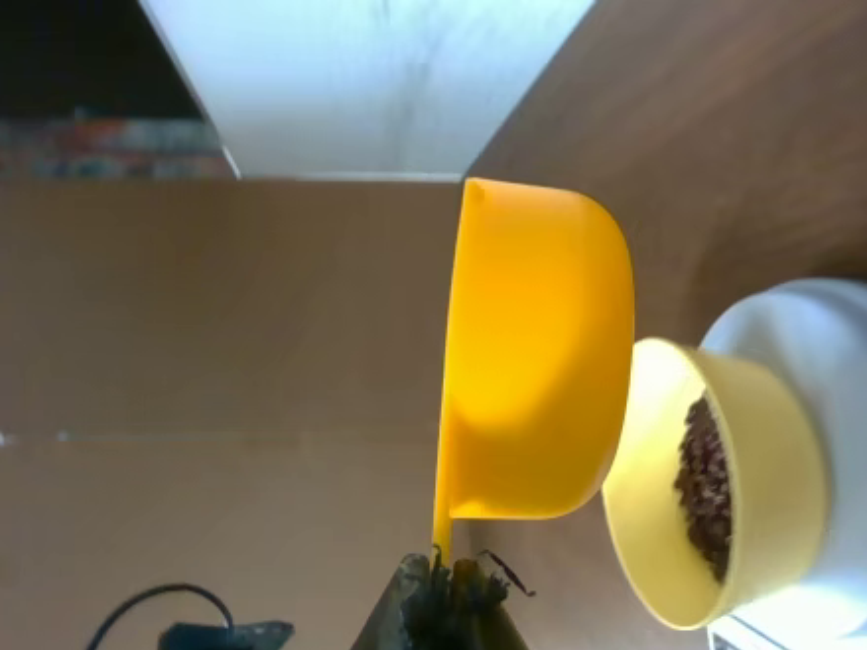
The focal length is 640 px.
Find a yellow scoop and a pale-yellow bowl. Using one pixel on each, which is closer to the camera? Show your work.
Yellow scoop: pixel (538, 343), depth: about 9.4 cm
Pale-yellow bowl: pixel (779, 481), depth: about 21.9 cm
Compare the depths: 9.4 < 21.9
Closer to the camera: yellow scoop
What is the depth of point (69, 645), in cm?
97.0
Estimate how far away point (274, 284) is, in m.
1.005
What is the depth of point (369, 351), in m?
1.028
